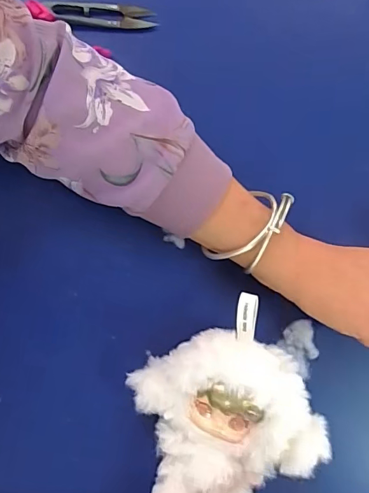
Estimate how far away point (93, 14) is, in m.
0.382
